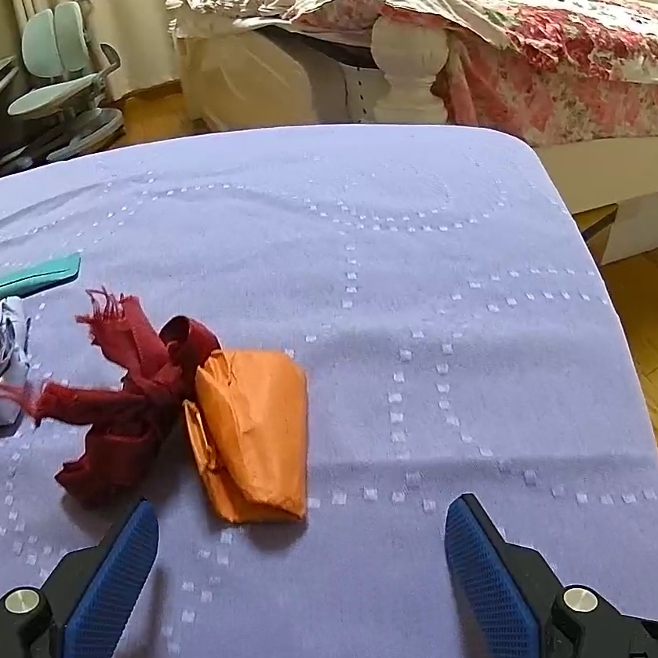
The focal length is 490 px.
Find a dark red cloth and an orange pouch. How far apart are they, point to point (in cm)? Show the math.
Dark red cloth: at (129, 400), depth: about 12.4 cm
Orange pouch: at (259, 436), depth: about 12.5 cm
Difference in the image plane: about 3.6 cm
Depth difference = 12.5 - 12.4 = 0.1 cm
Distance = sqrt(difference in the image plane^2 + depth difference^2) = sqrt(3.6^2 + 0.1^2) = 3.6 cm
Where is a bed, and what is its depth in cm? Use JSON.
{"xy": [537, 32], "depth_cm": 47.6}
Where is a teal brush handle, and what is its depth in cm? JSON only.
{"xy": [36, 278], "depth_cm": 21.0}
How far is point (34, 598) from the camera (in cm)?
7.1
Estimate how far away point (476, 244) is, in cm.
18.8
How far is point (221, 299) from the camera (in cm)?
18.6
